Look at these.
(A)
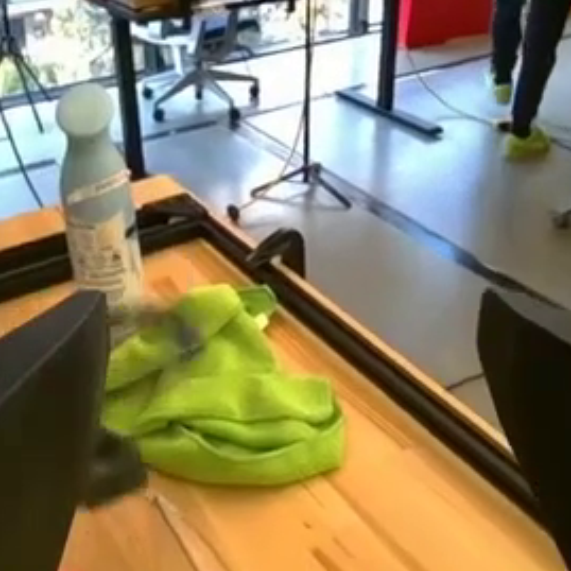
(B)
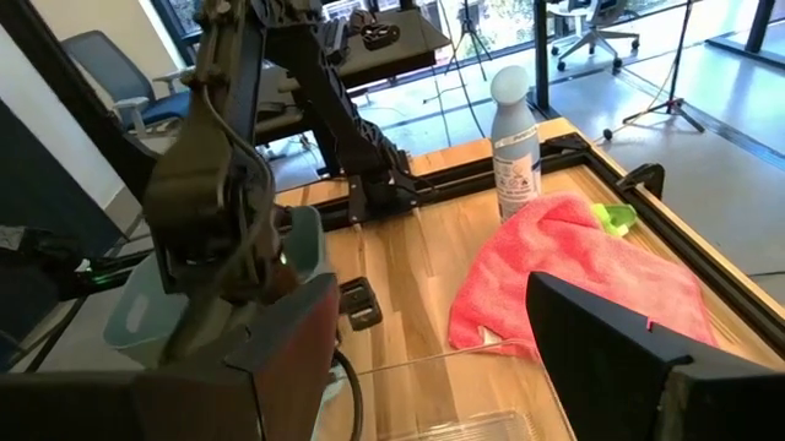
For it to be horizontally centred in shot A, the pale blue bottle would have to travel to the right.
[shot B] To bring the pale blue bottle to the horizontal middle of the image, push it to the left.
